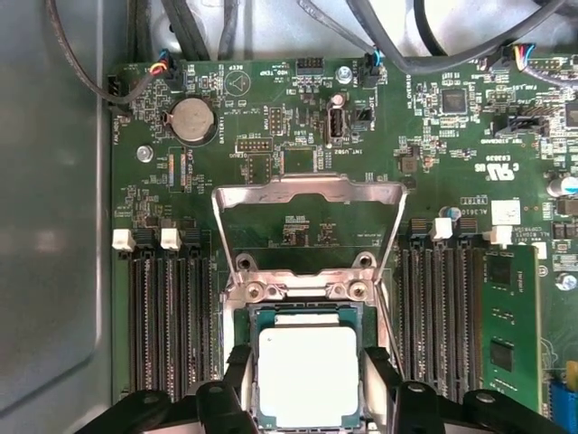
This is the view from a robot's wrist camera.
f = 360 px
range to the surface at x=97, y=348 ... 16 centimeters
range to the round battery at pixel x=191, y=118 ... 16 centimeters
range to the green memory stick at pixel x=510, y=316 ... 14 centimeters
range to the surface at x=284, y=161 ... 17 centimeters
range to the surface at x=436, y=406 ... 9 centimeters
